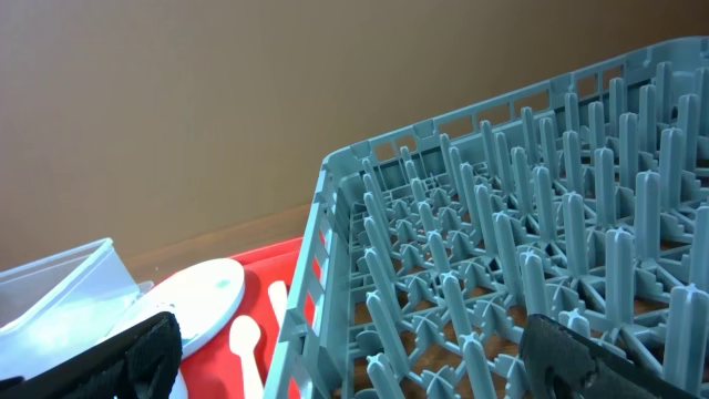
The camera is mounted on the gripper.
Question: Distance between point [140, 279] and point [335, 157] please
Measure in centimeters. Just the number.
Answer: 41.2

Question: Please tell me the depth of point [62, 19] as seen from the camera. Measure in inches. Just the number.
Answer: 21.5

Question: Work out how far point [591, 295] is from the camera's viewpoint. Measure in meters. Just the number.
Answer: 0.277

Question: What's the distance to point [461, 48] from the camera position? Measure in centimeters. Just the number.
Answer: 54.5

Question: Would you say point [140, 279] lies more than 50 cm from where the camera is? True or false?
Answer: True.

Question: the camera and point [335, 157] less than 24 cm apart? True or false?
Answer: False.

